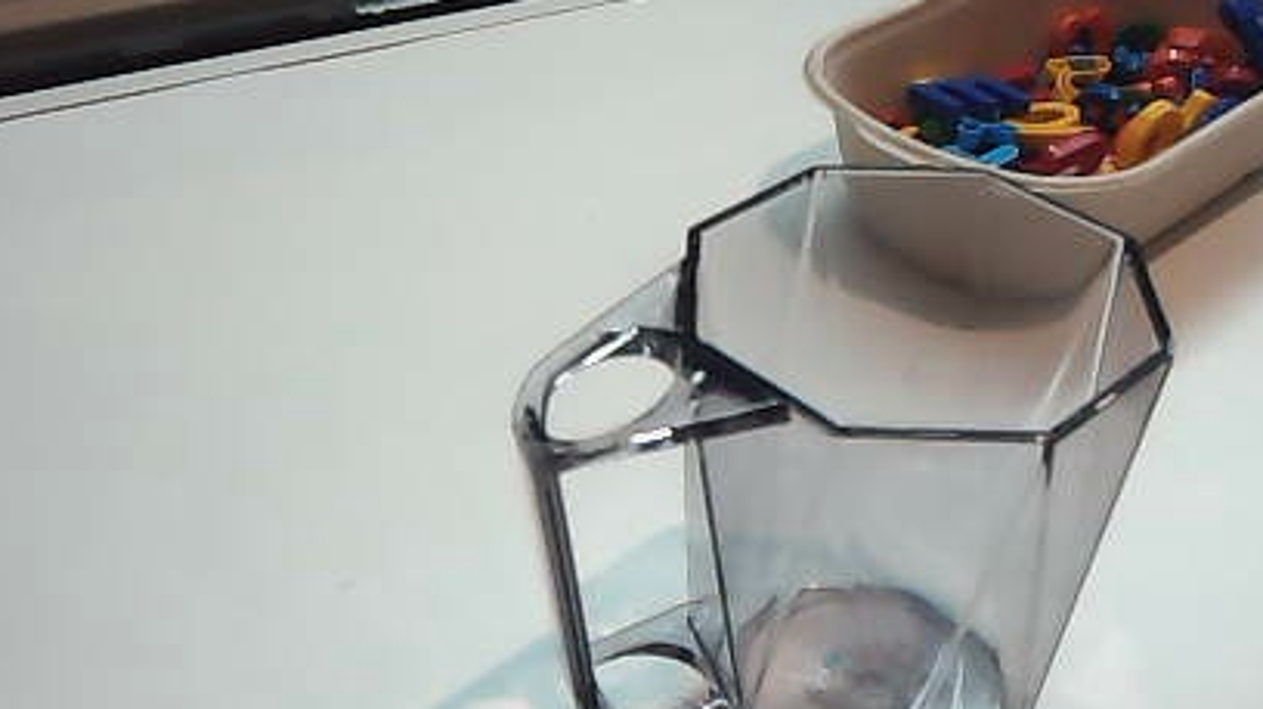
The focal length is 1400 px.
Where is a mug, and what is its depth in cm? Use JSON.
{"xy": [908, 363], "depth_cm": 27.2}
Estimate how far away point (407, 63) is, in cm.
51.8
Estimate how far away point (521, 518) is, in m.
0.332
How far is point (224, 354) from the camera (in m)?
0.380
